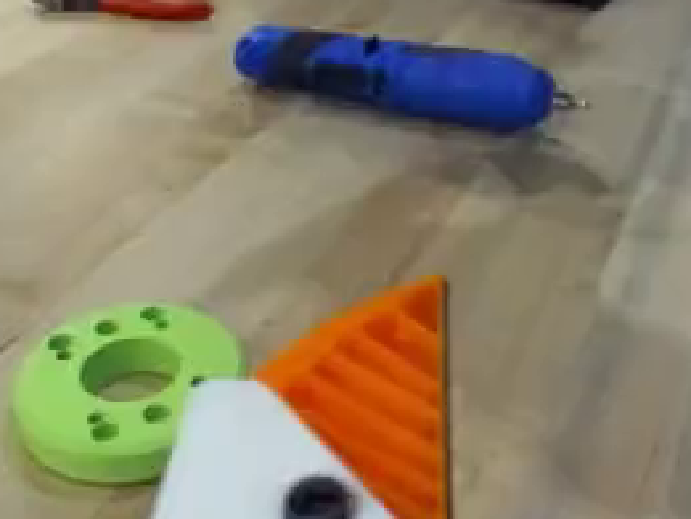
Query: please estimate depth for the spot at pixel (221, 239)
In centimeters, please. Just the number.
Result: 50.2
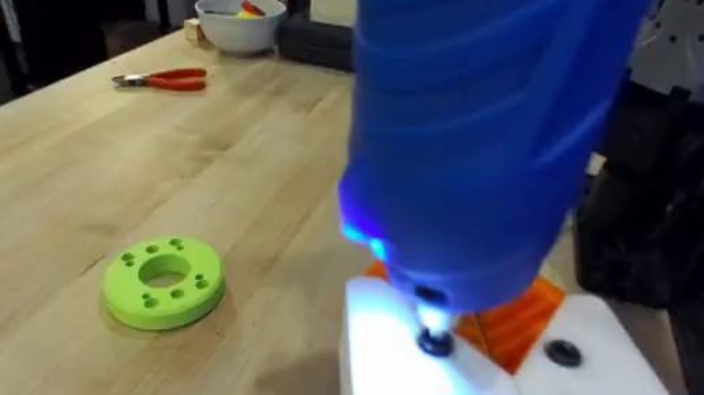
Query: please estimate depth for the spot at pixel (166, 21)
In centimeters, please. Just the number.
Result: 258.4
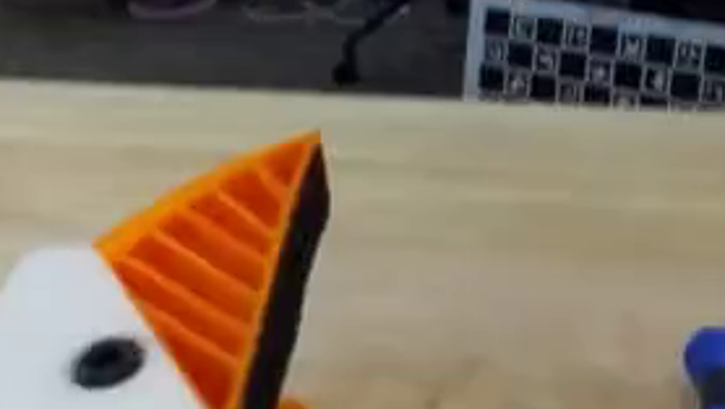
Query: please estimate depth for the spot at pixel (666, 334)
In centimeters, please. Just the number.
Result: 49.8
